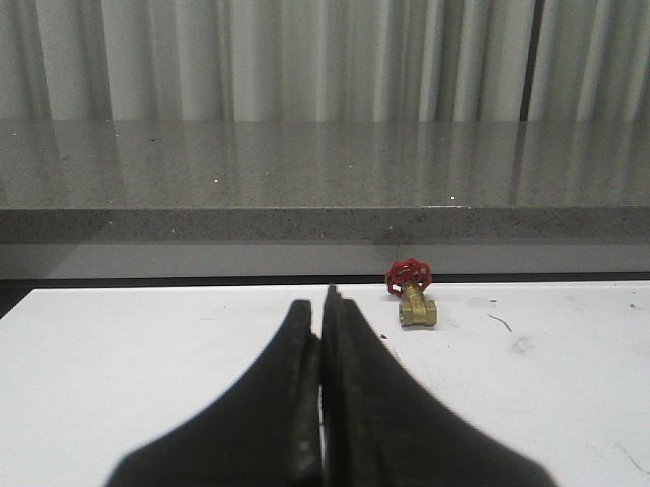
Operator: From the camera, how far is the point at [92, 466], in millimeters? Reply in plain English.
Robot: Close to 332 millimeters.
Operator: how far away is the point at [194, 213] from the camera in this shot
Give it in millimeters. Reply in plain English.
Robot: That's 552 millimeters.
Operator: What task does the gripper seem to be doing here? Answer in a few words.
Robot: Approaching a small valve
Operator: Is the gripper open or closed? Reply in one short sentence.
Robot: The gripper looks closed.
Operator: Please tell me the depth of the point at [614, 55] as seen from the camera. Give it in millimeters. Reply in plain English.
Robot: Approximately 1154 millimeters.
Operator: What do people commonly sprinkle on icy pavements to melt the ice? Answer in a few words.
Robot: Salt
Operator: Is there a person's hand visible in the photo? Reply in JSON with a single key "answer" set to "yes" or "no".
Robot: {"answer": "no"}
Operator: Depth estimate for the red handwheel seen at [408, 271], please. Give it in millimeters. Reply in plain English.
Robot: Its depth is about 531 millimeters.
